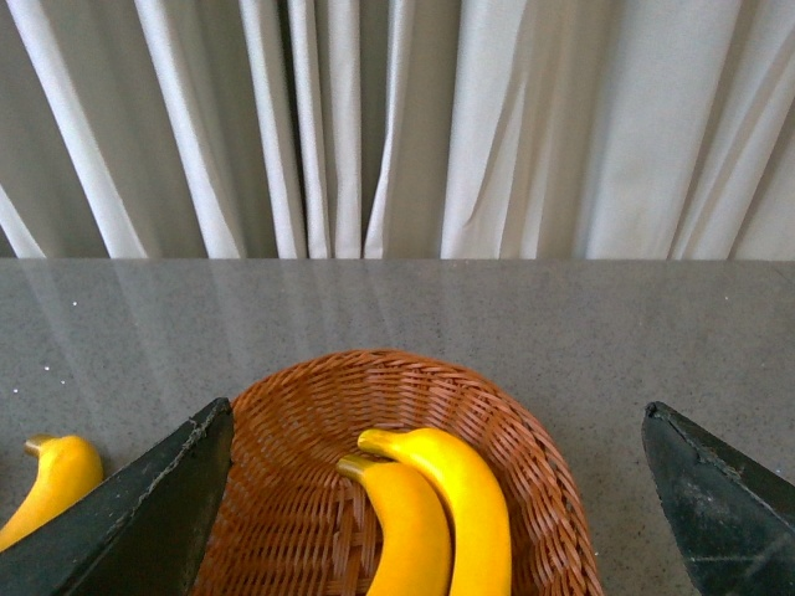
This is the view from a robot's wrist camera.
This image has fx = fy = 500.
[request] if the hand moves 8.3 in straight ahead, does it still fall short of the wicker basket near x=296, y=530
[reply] No
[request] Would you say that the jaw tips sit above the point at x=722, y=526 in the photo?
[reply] Yes.
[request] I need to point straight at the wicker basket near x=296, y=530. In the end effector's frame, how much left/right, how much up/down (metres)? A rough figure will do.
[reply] The gripper should go 0.07 m left and 0.21 m down.
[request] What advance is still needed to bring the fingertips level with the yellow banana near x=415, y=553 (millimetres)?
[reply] About 83 mm.
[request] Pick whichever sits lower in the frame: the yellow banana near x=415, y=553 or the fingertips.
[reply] The yellow banana near x=415, y=553 is lower in the frame.
